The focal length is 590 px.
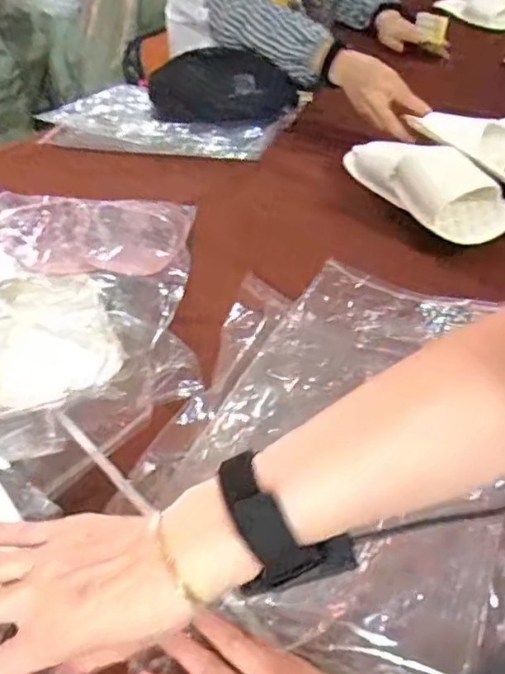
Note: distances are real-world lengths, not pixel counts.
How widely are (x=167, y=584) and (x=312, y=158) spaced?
0.704 metres

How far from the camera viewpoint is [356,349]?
0.545m

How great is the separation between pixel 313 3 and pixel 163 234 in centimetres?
96.2

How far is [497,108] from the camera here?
47.39 inches

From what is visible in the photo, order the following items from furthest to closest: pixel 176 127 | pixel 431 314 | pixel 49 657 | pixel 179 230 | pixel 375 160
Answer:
1. pixel 176 127
2. pixel 375 160
3. pixel 179 230
4. pixel 431 314
5. pixel 49 657

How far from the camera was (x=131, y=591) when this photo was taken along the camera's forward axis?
29.9 cm

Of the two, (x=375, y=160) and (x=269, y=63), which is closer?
(x=375, y=160)

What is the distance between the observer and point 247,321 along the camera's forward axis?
566mm

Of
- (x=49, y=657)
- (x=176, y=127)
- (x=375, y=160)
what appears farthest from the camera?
(x=176, y=127)

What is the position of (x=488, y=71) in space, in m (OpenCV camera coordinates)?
(0.456, -0.514, 1.162)

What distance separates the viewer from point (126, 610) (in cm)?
29.6

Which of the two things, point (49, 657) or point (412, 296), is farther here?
point (412, 296)

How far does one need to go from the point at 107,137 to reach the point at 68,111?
0.095m

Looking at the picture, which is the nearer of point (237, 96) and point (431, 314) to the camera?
point (431, 314)

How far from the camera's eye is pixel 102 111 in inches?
40.14

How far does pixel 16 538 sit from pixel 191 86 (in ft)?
2.803

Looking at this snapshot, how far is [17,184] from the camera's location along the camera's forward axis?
0.938 metres

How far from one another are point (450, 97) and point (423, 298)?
2.642 feet

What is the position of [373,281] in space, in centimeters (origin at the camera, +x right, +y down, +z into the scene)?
(12.4, -5.7, 60.8)

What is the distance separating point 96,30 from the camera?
2.462 m

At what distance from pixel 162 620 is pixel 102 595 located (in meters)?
0.034

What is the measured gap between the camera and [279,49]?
97.3 centimetres

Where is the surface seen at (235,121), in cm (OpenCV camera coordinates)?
(-3.0, -37.4, 103.3)
